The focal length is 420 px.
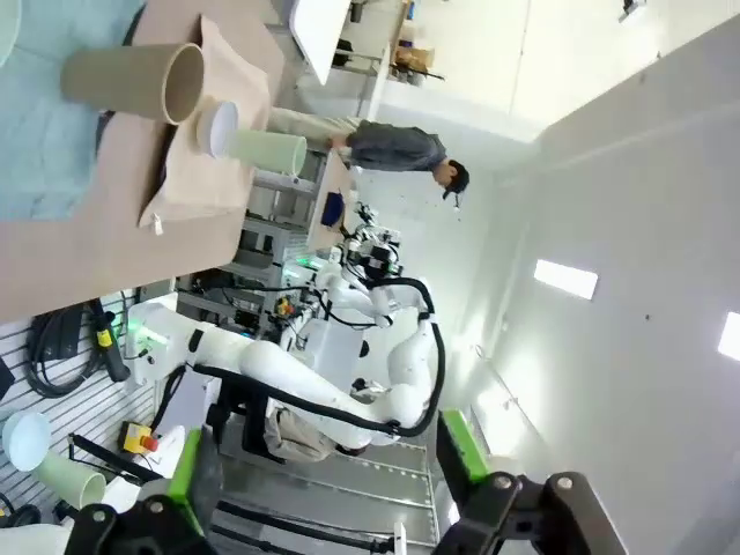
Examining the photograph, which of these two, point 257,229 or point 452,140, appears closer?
point 257,229

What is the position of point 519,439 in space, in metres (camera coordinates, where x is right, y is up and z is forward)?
(1.317, -1.281, 3.168)

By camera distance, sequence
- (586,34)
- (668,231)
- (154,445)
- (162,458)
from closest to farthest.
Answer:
(154,445) → (162,458) → (668,231) → (586,34)

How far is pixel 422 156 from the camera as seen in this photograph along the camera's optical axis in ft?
7.662

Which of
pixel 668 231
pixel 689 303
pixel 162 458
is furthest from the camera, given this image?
pixel 668 231

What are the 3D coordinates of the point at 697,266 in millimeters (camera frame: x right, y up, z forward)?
(1726, 100, 1662)

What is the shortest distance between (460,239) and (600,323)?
333.0 centimetres

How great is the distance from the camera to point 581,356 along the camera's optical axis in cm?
263.7

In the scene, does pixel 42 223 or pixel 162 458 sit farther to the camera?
pixel 162 458

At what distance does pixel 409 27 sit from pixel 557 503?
16.573 ft

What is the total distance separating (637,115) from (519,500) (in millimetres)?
3329

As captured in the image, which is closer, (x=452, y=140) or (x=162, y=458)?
(x=162, y=458)

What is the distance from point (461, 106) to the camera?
4.126 meters

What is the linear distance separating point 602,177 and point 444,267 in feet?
10.265

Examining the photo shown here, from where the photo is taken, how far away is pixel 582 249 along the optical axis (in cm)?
296.9

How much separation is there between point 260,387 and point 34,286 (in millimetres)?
562

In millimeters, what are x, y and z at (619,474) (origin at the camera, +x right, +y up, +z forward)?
(1417, -1038, 1839)

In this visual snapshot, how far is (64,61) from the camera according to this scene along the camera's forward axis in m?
0.336

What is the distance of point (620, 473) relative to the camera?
184.1 cm

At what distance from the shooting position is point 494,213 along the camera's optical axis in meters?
5.474

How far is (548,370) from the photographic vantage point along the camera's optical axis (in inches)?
119.74

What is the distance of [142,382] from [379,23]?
4.356m

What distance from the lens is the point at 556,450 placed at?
255.8 centimetres
